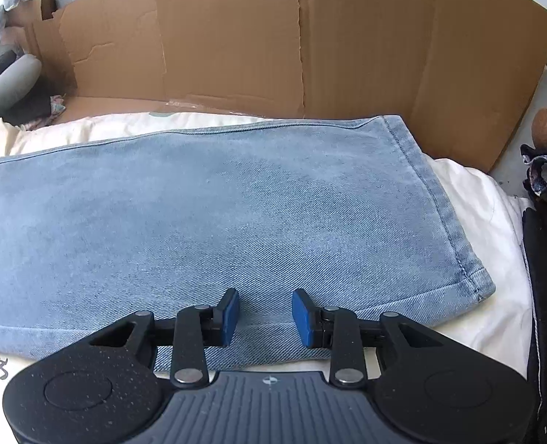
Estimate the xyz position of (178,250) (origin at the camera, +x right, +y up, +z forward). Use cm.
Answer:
(-6.5, -1.9, 17.6)

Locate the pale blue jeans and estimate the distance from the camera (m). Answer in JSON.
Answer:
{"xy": [216, 218], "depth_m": 0.192}

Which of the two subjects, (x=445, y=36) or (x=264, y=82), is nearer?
(x=445, y=36)

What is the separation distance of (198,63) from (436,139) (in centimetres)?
29.8

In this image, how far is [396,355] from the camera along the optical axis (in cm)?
6.2

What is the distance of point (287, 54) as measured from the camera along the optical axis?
0.24 meters

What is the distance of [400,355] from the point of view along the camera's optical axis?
0.06 meters

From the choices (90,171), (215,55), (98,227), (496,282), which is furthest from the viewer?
(215,55)

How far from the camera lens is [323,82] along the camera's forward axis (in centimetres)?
25.2

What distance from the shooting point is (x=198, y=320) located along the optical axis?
8.5 centimetres

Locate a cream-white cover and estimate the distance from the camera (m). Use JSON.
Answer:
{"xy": [487, 211], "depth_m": 0.186}

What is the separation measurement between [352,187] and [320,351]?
124mm

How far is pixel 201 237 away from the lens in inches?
7.20

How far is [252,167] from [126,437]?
208 millimetres

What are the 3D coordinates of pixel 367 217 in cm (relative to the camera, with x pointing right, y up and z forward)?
(6.7, 0.4, 18.5)

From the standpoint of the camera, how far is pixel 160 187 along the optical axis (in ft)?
0.70

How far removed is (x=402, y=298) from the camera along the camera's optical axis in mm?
149

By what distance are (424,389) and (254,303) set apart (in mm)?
119

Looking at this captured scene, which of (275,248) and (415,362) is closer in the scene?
(415,362)
